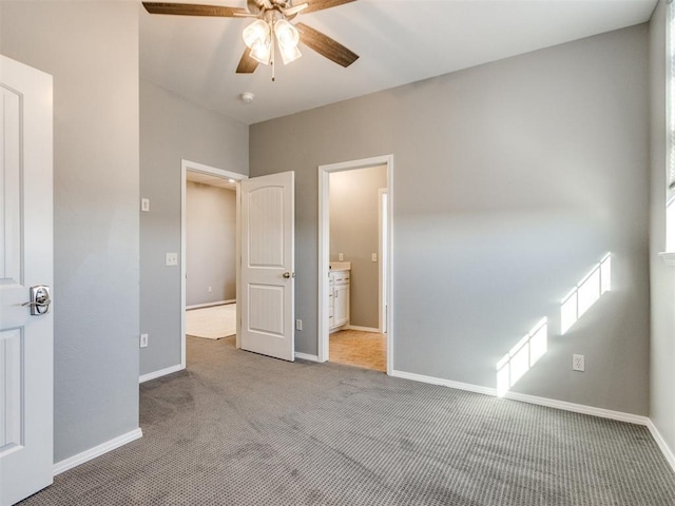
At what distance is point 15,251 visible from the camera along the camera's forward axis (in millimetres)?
1581

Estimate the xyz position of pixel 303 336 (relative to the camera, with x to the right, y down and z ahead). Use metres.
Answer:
(-0.38, 0.92, 3.80)

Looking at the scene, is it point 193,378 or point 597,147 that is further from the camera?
point 193,378

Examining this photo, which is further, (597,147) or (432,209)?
(432,209)

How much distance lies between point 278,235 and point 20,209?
7.44ft

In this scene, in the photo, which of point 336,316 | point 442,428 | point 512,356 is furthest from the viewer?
point 336,316

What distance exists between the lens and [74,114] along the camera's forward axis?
6.13ft

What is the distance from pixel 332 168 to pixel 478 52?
1625mm

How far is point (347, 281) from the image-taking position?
513 centimetres

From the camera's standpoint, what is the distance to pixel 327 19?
2.28 m

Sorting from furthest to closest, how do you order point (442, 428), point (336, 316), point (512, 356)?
1. point (336, 316)
2. point (512, 356)
3. point (442, 428)

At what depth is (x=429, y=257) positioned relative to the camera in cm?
306

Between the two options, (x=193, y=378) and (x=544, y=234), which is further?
(x=193, y=378)

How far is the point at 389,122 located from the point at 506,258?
1.63m

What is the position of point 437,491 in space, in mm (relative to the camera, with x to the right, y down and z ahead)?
(480, 1150, 1658)

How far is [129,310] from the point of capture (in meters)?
2.10

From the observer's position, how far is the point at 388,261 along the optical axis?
10.6 feet

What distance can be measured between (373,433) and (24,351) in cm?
192

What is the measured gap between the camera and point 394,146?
3.24 metres

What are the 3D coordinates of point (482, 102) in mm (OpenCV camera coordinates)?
(1194, -1238, 2836)

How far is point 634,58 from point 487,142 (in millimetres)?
1012

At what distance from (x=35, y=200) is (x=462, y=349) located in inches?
118

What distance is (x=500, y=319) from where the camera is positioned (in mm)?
2764
